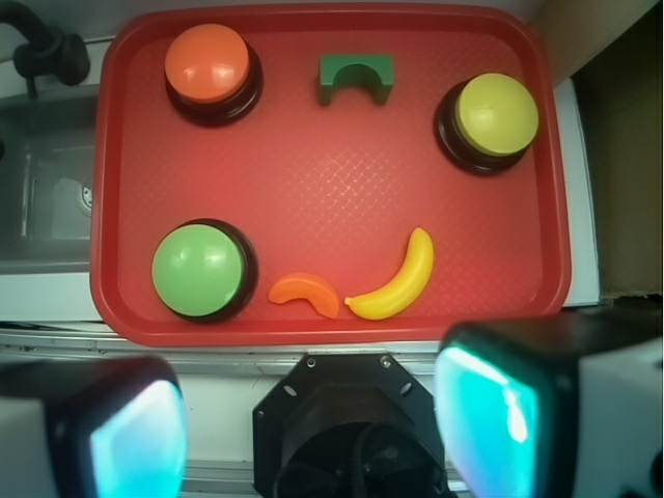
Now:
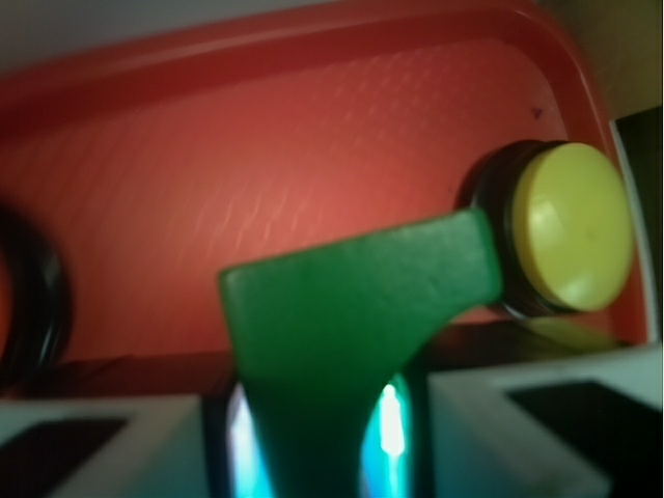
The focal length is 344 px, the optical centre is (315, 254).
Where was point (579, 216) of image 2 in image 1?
[492, 104]
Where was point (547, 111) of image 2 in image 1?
[513, 77]
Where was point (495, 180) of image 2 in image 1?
[459, 88]
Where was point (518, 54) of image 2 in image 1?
[501, 46]
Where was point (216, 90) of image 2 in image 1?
[346, 31]
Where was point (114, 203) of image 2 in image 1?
[296, 60]
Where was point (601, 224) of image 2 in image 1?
[506, 112]
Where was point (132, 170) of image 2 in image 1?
[306, 51]
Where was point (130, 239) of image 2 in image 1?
[297, 73]
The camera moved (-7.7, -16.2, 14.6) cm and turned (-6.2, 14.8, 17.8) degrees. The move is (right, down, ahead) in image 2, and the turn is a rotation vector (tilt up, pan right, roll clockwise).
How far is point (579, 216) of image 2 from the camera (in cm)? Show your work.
Same point in image 1: (492, 104)
Lens distortion: too large to triangulate
Estimated depth ≈ 12.6 cm
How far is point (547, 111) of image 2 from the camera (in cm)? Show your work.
Same point in image 1: (513, 77)
Lens distortion: too large to triangulate
Estimated depth ≈ 16.6 cm
